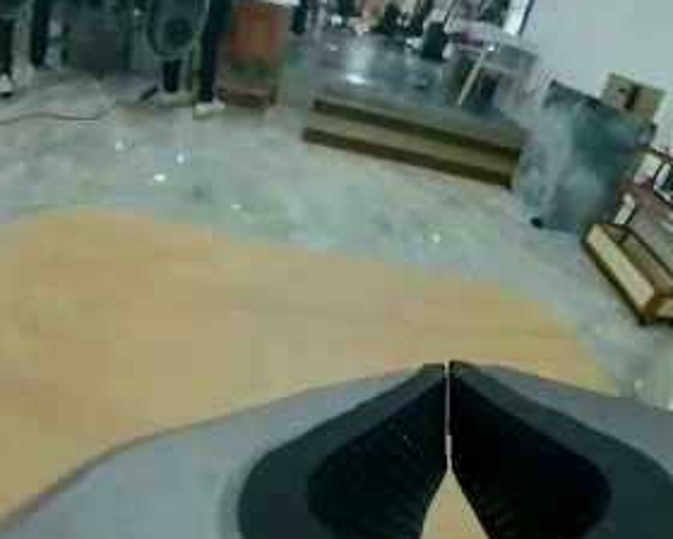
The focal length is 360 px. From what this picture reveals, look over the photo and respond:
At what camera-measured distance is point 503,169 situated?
221.6 cm

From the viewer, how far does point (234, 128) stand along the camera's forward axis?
81.59 inches

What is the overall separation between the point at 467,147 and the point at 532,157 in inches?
23.47

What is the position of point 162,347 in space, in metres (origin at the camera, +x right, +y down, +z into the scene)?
(-0.205, 0.095, 0.440)

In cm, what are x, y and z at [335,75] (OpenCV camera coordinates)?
(-6.7, -153.1, 268.5)

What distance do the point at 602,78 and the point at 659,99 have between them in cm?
65.4

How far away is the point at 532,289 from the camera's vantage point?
1399mm

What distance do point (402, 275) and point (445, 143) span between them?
208.1 centimetres

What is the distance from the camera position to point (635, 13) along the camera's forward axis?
1470mm

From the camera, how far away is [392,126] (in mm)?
2340

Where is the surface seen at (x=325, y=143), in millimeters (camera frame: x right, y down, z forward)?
(-85, -748, 2129)

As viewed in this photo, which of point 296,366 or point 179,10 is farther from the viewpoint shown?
point 179,10

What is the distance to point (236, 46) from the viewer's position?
2103mm

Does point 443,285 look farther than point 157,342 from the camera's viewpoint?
Yes

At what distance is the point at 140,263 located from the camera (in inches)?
20.98

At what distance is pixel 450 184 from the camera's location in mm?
2082

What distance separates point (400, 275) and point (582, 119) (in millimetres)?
1565

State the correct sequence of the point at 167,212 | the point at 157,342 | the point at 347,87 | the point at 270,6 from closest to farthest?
1. the point at 157,342
2. the point at 167,212
3. the point at 270,6
4. the point at 347,87

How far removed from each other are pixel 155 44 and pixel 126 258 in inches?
68.03

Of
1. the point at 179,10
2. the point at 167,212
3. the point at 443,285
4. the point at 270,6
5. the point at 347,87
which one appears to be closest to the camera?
the point at 443,285

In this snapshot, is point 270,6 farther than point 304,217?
Yes

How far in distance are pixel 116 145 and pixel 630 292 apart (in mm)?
2530

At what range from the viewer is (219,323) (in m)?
0.483
